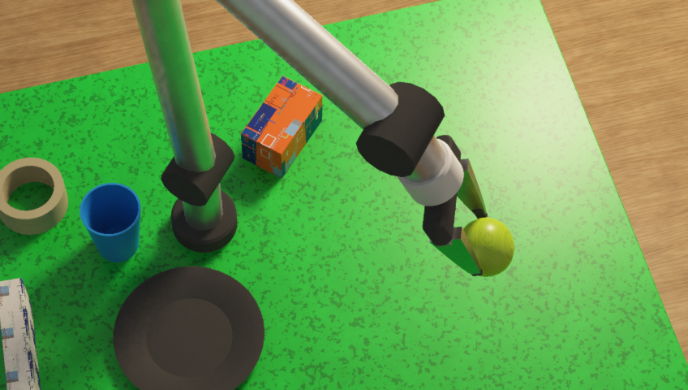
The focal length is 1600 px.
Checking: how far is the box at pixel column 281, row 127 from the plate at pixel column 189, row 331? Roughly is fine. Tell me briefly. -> Roughly 1 ft in a straight line.
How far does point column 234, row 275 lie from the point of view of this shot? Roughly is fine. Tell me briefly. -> Maybe 8 ft.
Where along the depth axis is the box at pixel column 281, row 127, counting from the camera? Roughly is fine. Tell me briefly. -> 8 ft, roughly.
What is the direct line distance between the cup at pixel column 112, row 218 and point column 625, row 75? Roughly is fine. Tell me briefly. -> Best guess: 5 ft.
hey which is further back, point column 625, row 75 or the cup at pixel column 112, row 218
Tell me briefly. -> Point column 625, row 75, by depth.
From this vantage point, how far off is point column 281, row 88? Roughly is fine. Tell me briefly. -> About 8 ft from the camera.
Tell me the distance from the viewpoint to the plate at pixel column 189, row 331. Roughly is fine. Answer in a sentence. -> Its depth is about 7 ft.
